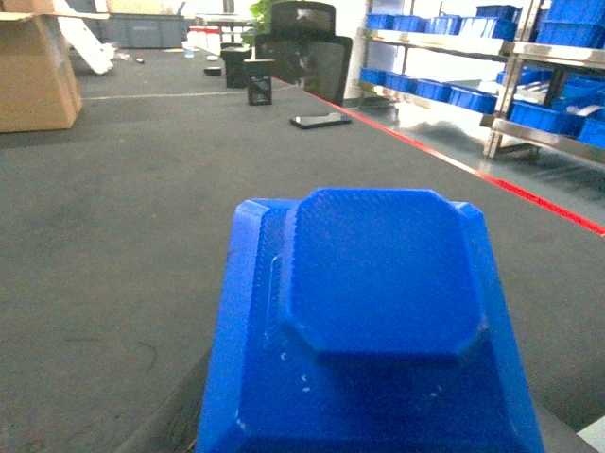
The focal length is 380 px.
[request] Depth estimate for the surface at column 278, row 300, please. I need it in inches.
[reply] Approximately 2.6 in.
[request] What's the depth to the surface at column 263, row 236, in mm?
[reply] I'd say 73 mm.
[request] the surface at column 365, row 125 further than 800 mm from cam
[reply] yes
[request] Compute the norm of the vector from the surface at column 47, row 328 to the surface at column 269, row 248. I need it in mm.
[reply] About 405 mm.
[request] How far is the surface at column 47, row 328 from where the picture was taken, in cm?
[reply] Its depth is about 37.7 cm.
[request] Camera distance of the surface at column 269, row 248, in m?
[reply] The camera is 0.072 m from the surface at column 269, row 248.
